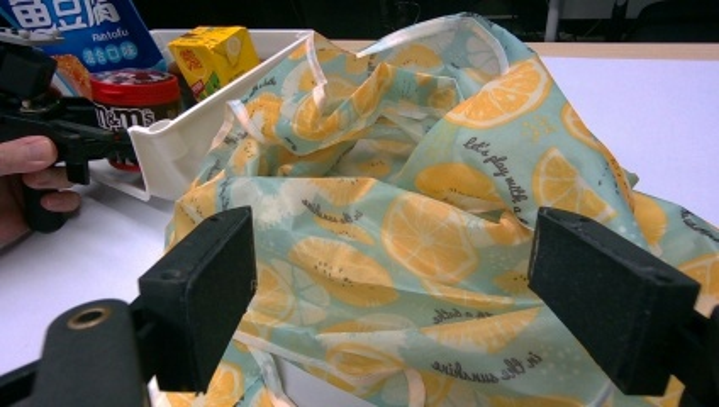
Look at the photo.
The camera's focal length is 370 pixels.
Give me the range from the camera to the surface at column 499, row 228. Report lengths in m.
Answer:
0.141
Give me the range from the camera to the fabric near column 399, row 195. Report lengths in m.
Answer:
0.150
Give me the range from the camera to the bin wall near column 182, row 141. Report lengths in m.
Answer:
0.273
Give me the range from the camera to the surface at column 187, row 214. Report lengths in m.
Answer:
0.198
Give me the range from the camera to the surface at column 234, row 263. Report lengths in m.
Answer:
0.083
Give me the range from the camera to the surface at column 258, row 336. Report lengths in m.
Answer:
0.175
For this photo, is the surface at column 102, row 173 or the surface at column 27, row 104 closer to the camera?
Answer:
surface at column 27, row 104
Range to the surface at column 326, row 56? Report lengths in m.
Answer:
0.237
